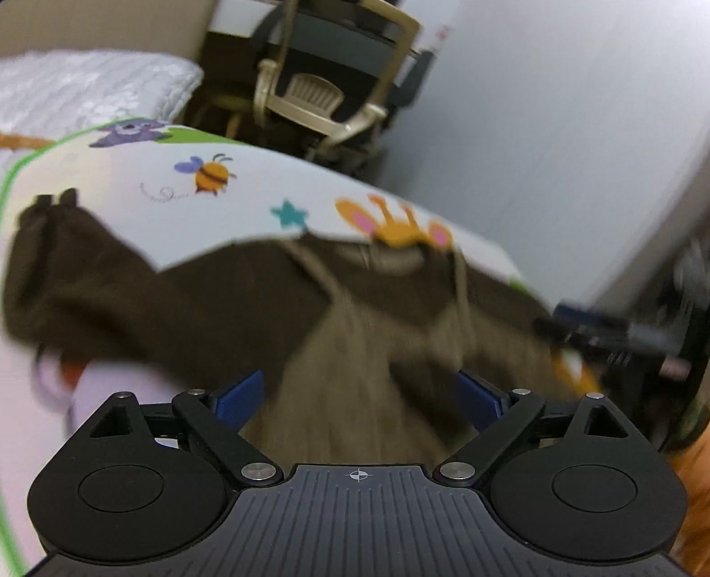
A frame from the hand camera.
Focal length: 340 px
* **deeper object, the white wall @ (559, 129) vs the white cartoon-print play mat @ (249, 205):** The white wall.
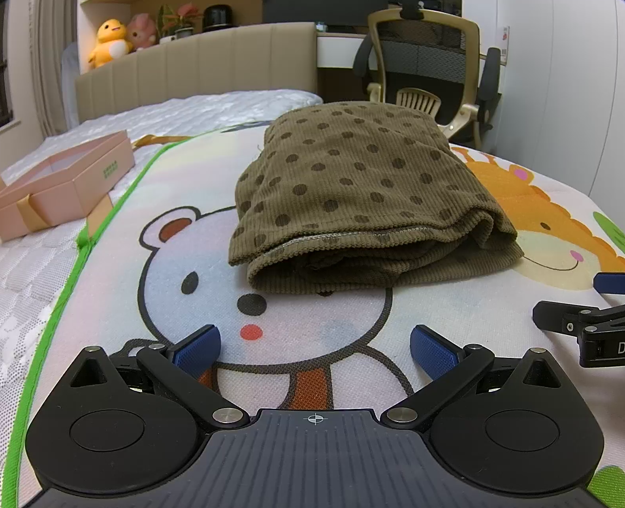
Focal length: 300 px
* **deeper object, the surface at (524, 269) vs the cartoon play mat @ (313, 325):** The surface at (524, 269).
